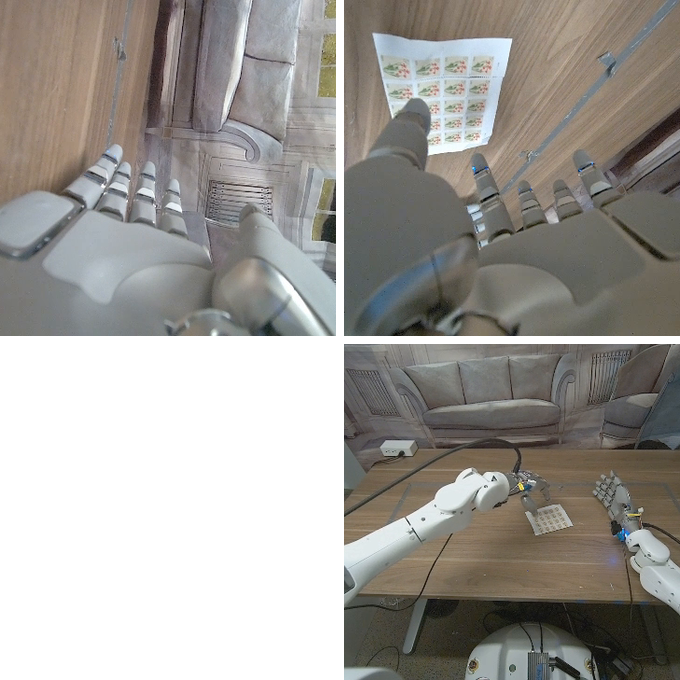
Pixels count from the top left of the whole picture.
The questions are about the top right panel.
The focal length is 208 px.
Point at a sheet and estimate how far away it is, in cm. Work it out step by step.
Pixel: (444, 89)
Opposite edges: (386, 93), (497, 97)
Size in the image = sqrt((497 - 386)**2 + (97 - 93)**2) = 111 px
Actual size ~ 10.7 cm
Depth = focal length * actual size / size in the image = 208 * 10.7 / 111 = 20.1 cm
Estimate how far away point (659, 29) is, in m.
0.233
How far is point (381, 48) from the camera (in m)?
0.153
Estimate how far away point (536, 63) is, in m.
0.213
